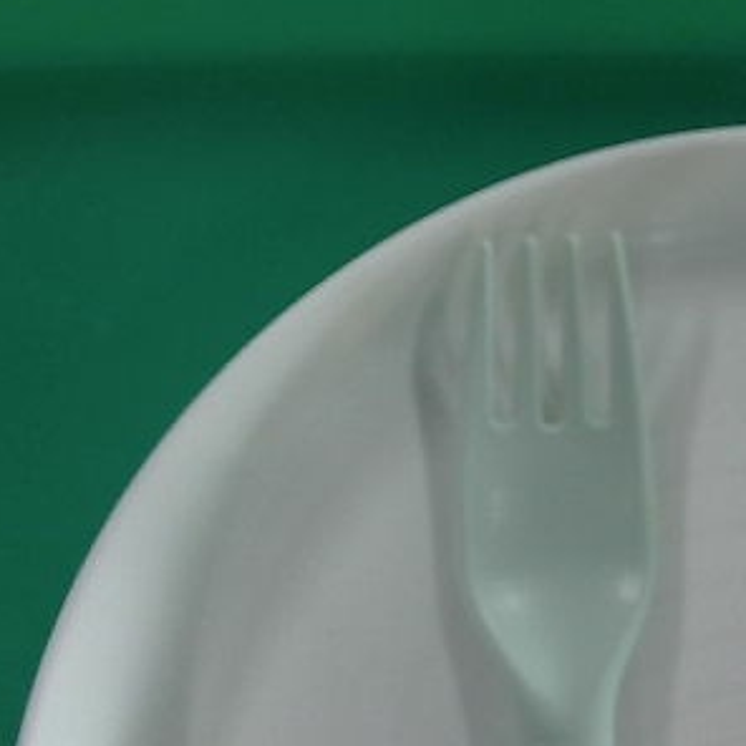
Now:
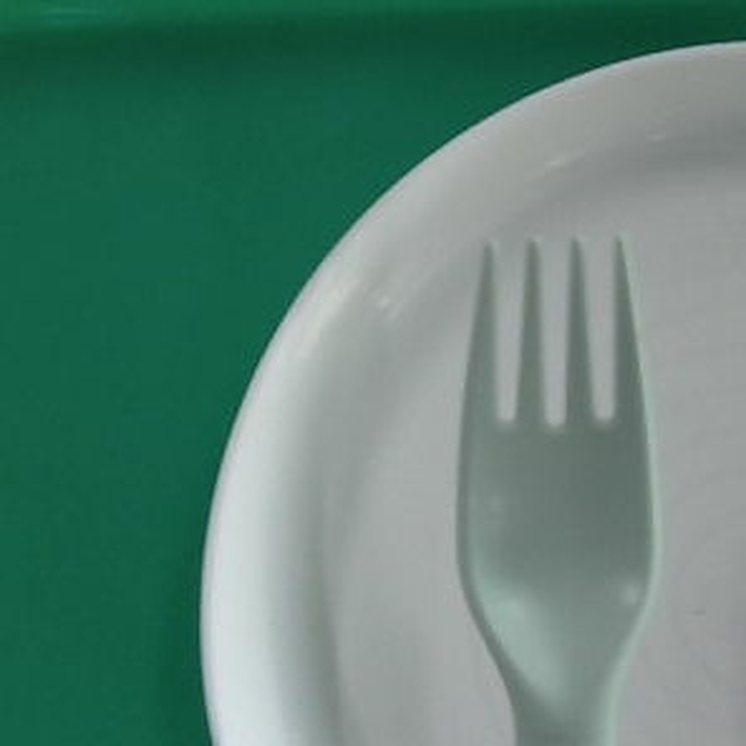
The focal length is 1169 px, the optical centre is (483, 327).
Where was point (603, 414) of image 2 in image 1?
moved
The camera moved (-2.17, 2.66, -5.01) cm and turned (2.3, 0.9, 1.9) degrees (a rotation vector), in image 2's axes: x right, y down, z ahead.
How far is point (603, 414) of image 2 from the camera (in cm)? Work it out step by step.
In image 1: it moved, so can't triangulate
Estimated depth ≈ 19.1 cm
